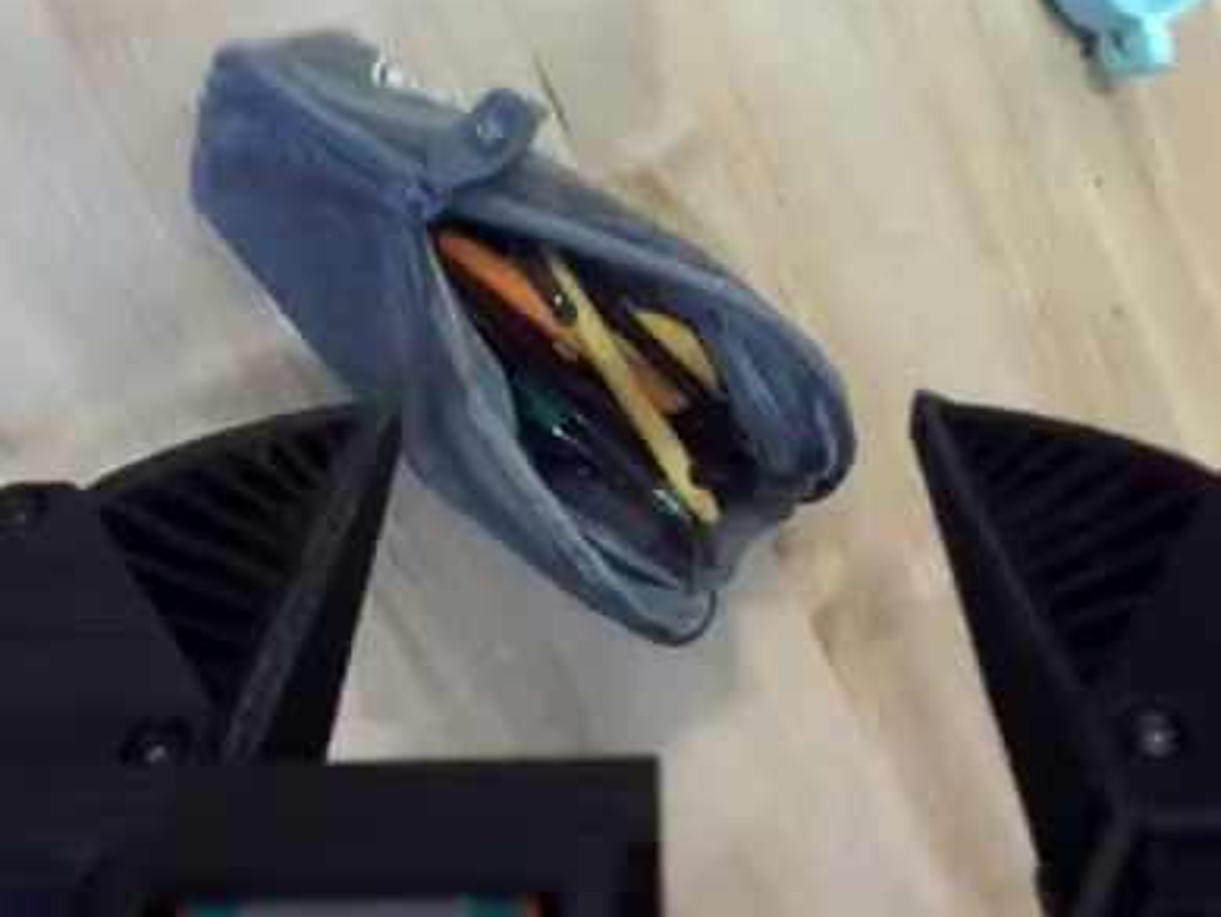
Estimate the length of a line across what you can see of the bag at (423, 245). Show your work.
Physical size: about 23.0 cm
Edge pixels: (212, 67), (763, 533)
Apparent size = sqrt((763 - 212)^2 + (533 - 67)^2) = 722 px
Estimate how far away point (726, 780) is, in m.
0.435
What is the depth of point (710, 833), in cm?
43.3
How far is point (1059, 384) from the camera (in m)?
0.469
